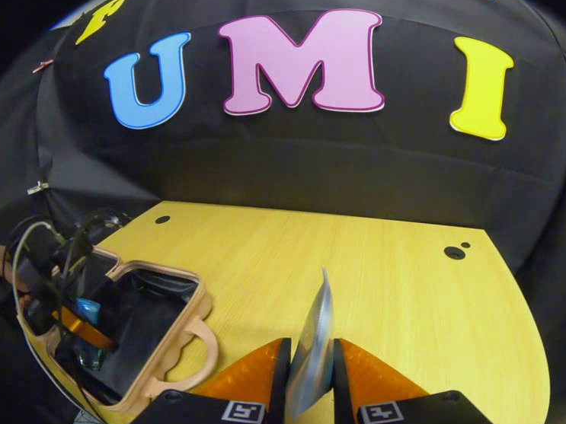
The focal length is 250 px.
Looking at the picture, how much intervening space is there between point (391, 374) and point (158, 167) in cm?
83.4

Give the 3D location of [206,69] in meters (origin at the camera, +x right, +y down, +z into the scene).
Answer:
(-0.198, -0.407, 0.493)

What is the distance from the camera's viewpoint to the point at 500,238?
0.530 m

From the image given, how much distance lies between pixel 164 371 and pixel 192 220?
1.734ft

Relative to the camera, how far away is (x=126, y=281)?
421 mm

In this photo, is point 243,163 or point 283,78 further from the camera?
point 243,163

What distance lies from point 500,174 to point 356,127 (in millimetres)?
405

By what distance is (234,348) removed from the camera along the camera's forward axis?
318mm

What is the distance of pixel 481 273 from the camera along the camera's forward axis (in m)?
0.393

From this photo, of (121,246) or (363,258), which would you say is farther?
(121,246)

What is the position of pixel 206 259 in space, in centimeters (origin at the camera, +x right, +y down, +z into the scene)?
(-17.8, 12.0, 53.7)

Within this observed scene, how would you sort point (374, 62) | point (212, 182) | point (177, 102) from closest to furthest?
point (374, 62), point (177, 102), point (212, 182)

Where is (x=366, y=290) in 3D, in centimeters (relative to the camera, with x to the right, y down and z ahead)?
(15.3, 16.3, 40.9)

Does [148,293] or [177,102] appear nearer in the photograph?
[148,293]

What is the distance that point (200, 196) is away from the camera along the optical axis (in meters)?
0.766

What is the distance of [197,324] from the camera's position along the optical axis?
1.093 ft

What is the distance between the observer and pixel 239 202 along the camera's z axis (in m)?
0.738

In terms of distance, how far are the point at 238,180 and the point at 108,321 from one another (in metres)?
0.529

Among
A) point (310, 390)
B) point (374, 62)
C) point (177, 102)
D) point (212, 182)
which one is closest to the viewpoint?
point (310, 390)

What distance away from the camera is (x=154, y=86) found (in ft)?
1.720

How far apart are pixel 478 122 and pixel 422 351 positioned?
557mm

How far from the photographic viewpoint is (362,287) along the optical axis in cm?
41.7

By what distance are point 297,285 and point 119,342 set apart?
1.231ft
